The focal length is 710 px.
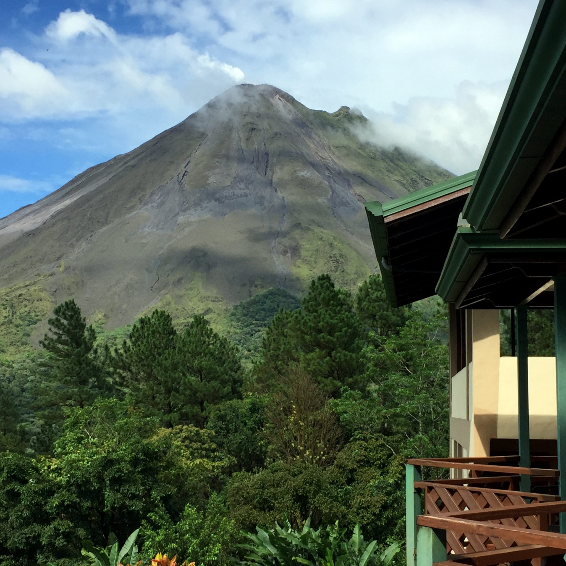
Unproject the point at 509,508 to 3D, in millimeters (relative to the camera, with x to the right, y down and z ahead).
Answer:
(912, 907, 2865)

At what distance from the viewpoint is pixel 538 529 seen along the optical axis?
13.2 feet

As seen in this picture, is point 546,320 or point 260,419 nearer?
point 546,320

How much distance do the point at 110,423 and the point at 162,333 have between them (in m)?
15.4

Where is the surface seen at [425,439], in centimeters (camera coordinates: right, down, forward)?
(401, 438, 1997)

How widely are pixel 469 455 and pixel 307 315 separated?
75.3 feet

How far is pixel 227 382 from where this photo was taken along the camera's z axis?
1394 inches

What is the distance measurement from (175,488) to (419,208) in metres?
14.2

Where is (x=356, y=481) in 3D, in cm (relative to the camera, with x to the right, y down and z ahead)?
(213, 572, 2045)

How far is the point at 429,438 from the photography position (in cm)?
2155

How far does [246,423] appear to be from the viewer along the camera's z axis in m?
28.3

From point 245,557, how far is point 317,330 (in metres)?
19.5

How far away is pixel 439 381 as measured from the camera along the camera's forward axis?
22219 mm

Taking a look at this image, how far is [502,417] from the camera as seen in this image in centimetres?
823

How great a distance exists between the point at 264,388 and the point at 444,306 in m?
12.6

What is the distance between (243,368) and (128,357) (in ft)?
22.6

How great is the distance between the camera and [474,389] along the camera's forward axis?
8.30 m

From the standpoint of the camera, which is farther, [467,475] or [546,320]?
[546,320]

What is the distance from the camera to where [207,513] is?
15.3m

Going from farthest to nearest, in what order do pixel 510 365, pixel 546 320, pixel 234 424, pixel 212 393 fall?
pixel 212 393 > pixel 234 424 > pixel 546 320 > pixel 510 365

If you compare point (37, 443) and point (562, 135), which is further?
point (37, 443)

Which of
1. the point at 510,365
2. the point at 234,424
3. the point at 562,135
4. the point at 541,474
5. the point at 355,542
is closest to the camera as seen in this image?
the point at 562,135

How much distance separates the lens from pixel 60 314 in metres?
35.7
